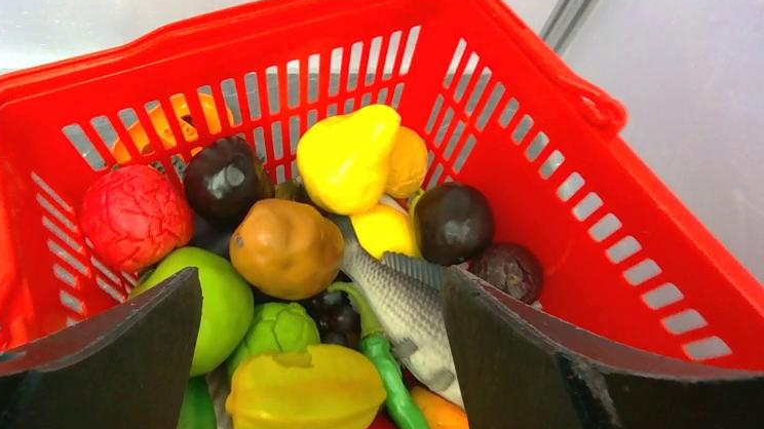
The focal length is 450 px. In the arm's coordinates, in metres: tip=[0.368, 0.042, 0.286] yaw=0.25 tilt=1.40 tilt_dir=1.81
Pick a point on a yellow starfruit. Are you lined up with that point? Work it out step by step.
Yellow starfruit: pixel (304, 398)
Where the gripper would land if it went straight down: (310, 358)
Offset right in the picture ≈ -0.003 m
Offset up in the picture ≈ -0.023 m
Picture right, in the arm's axes = (cos(yaw), sin(yaw)) = (cos(0.25), sin(0.25)) = (0.969, 0.247)
Picture up, in the arm's axes = (-sin(yaw), cos(yaw)) = (-0.247, 0.969)
Move = offset right * picture right + offset up * picture up = -0.003 * (0.969, 0.247) + (-0.023) * (-0.247, 0.969) = (0.003, -0.023) m
New position = tip + move = (0.368, 0.042) + (0.003, -0.023) = (0.371, 0.019) m
Distance to move = sqrt(0.003^2 + (-0.023)^2) = 0.023 m
Lined up (within 0.02 m)? 0.023 >= 0.02, so no
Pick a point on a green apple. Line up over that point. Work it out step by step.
Green apple: pixel (217, 301)
Where the gripper would land if it went straight down: (310, 358)
Offset right in the picture ≈ -0.056 m
Offset up in the picture ≈ 0.032 m
Picture right, in the arm's axes = (cos(yaw), sin(yaw)) = (cos(0.25), sin(0.25)) = (0.969, 0.247)
Picture up, in the arm's axes = (-sin(yaw), cos(yaw)) = (-0.247, 0.969)
Move = offset right * picture right + offset up * picture up = -0.056 * (0.969, 0.247) + 0.032 * (-0.247, 0.969) = (-0.062, 0.017) m
New position = tip + move = (0.368, 0.042) + (-0.062, 0.017) = (0.306, 0.059) m
Distance to move = sqrt((-0.062)^2 + 0.017^2) = 0.064 m
Already lined up (within 0.02 m)? 0.064 >= 0.02, so no
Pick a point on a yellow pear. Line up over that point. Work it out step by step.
Yellow pear: pixel (345, 160)
Where the gripper would land if it went straight down: (310, 358)
Offset right in the picture ≈ 0.022 m
Offset up in the picture ≈ 0.134 m
Picture right, in the arm's axes = (cos(yaw), sin(yaw)) = (cos(0.25), sin(0.25)) = (0.969, 0.247)
Picture up, in the arm's axes = (-sin(yaw), cos(yaw)) = (-0.247, 0.969)
Move = offset right * picture right + offset up * picture up = 0.022 * (0.969, 0.247) + 0.134 * (-0.247, 0.969) = (-0.012, 0.135) m
New position = tip + move = (0.368, 0.042) + (-0.012, 0.135) = (0.356, 0.177) m
Distance to move = sqrt((-0.012)^2 + 0.135^2) = 0.136 m
Already lined up (within 0.02 m)? 0.136 >= 0.02, so no
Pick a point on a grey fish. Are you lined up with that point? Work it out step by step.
Grey fish: pixel (402, 311)
Where the gripper would land if it went straight down: (310, 358)
Offset right in the picture ≈ 0.064 m
Offset up in the picture ≈ 0.041 m
Picture right, in the arm's axes = (cos(yaw), sin(yaw)) = (cos(0.25), sin(0.25)) = (0.969, 0.247)
Picture up, in the arm's axes = (-sin(yaw), cos(yaw)) = (-0.247, 0.969)
Move = offset right * picture right + offset up * picture up = 0.064 * (0.969, 0.247) + 0.041 * (-0.247, 0.969) = (0.052, 0.056) m
New position = tip + move = (0.368, 0.042) + (0.052, 0.056) = (0.420, 0.098) m
Distance to move = sqrt(0.052^2 + 0.056^2) = 0.076 m
Lined up (within 0.02 m)? 0.076 >= 0.02, so no
